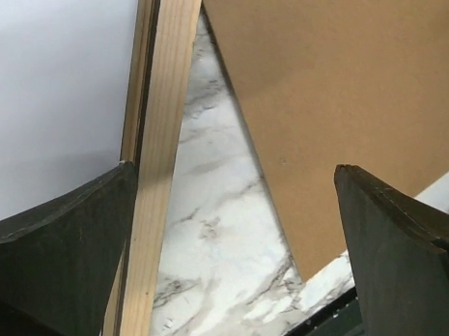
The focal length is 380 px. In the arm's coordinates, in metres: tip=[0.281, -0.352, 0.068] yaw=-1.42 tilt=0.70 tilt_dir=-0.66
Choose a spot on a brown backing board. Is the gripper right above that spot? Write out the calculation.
Brown backing board: pixel (386, 25)
Where the gripper would land: (192, 132)
Error right in the picture ≈ 0.125 m
Error up in the picture ≈ 0.042 m
Picture right, in the arm's axes = (cos(yaw), sin(yaw)) = (cos(-1.42), sin(-1.42)) = (0.150, -0.989)
Picture up, in the arm's axes = (-sin(yaw), cos(yaw)) = (0.989, 0.150)
Move = error right * picture right + error up * picture up = 0.125 * (0.150, -0.989) + 0.042 * (0.989, 0.150) = (0.060, -0.117) m
New position = tip + move = (0.281, -0.352) + (0.060, -0.117) = (0.341, -0.469) m
Distance to move = sqrt(0.060^2 + (-0.117)^2) = 0.131 m
Lined up (within 0.02 m)? 0.131 >= 0.02, so no
